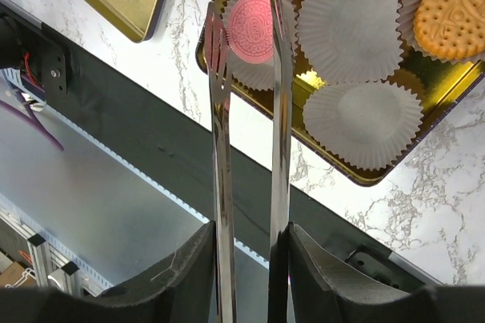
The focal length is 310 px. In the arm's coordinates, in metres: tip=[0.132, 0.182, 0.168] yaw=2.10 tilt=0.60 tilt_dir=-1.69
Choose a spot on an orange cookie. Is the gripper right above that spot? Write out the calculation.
Orange cookie: at (456, 27)
Where the gripper would land: (325, 148)
Error right in the image: about 0.065 m
Error up in the image: about 0.084 m
Image right, in the arm's axes = (cos(yaw), sin(yaw)) = (cos(2.10), sin(2.10)) = (-0.505, 0.863)
Image up, in the arm's axes = (-sin(yaw), cos(yaw)) = (-0.863, -0.505)
Move = error right * image right + error up * image up = 0.065 * (-0.505, 0.863) + 0.084 * (-0.863, -0.505) = (-0.105, 0.014) m
New position = tip + move = (0.132, 0.182) + (-0.105, 0.014) = (0.027, 0.196) m
Length of the move = sqrt((-0.105)^2 + 0.014^2) = 0.106 m
Lined up (within 0.02 m)? 0.106 >= 0.02, so no
